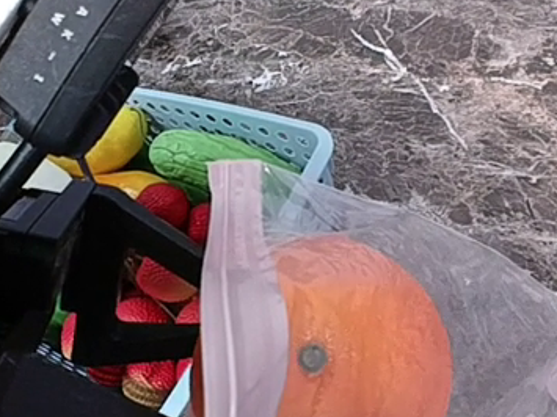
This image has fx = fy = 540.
[INFO] camera-to-point x=473, y=328 distance: 30.9 cm.
[INFO] dist point x=317, y=339 to point x=29, y=336: 7.1 cm.
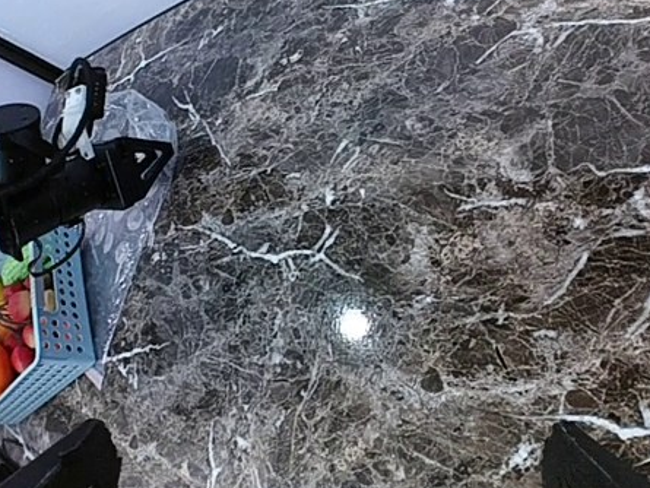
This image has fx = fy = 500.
[INFO] camera-to-point x=563, y=85 distance: 31.2 cm.
[INFO] dist point x=371, y=342 to point x=19, y=209: 31.6 cm.
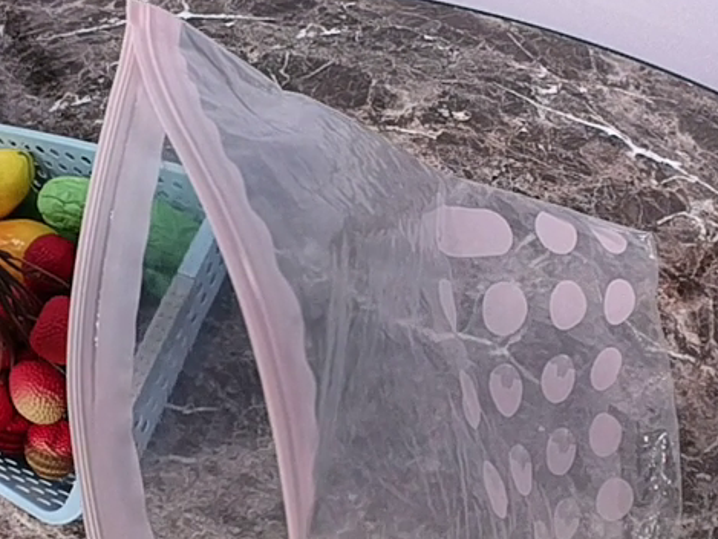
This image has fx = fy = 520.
[INFO] camera-to-point x=608, y=481 distance: 29.9 cm.
[INFO] dist point x=210, y=0 to point x=608, y=481: 57.8 cm.
